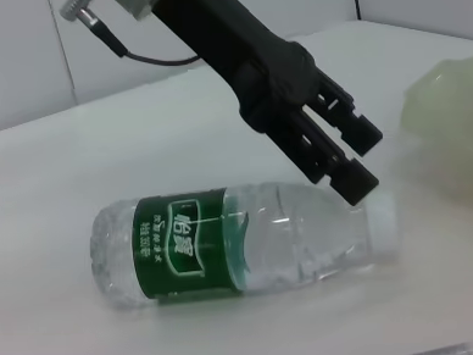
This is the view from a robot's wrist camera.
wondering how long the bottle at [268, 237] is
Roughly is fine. 17 centimeters
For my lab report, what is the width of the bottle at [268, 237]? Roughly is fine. 6 centimeters
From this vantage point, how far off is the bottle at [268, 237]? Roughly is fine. 41 centimeters
